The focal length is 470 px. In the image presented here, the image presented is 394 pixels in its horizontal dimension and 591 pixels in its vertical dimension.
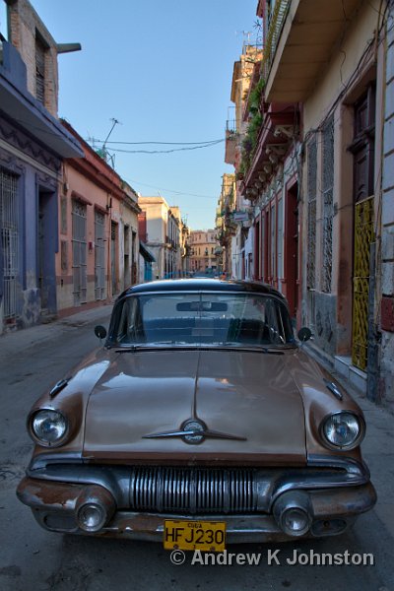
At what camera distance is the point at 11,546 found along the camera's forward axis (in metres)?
2.70

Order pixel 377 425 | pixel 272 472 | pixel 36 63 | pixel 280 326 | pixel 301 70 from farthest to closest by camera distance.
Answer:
1. pixel 36 63
2. pixel 301 70
3. pixel 377 425
4. pixel 280 326
5. pixel 272 472

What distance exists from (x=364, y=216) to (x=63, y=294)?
11168 millimetres

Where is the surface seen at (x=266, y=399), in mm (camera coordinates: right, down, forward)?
(362, 541, 2471)

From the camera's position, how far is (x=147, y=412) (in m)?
2.40

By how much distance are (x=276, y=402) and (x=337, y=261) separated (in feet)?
17.1

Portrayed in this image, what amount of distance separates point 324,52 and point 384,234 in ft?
13.8

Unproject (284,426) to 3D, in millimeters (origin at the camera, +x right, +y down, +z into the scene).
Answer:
(432, 652, 2350)

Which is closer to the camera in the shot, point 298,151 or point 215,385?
point 215,385

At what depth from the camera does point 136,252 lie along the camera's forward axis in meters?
30.7

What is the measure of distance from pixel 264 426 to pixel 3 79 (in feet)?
29.7

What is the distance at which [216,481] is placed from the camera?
2281 mm

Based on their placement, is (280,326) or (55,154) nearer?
(280,326)

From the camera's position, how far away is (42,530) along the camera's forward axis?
113 inches

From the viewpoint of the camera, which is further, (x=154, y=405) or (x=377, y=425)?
(x=377, y=425)

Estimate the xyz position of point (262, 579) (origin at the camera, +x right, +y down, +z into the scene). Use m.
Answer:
(0.33, 1.45, 2.42)

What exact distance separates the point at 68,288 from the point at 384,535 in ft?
46.5

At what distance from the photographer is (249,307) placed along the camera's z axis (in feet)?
12.0

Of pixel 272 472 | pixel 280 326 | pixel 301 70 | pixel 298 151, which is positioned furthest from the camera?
pixel 298 151

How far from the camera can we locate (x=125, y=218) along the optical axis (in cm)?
2667

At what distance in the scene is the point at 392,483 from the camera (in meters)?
3.49

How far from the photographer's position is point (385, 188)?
5160mm

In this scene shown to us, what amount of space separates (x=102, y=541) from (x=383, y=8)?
595 centimetres
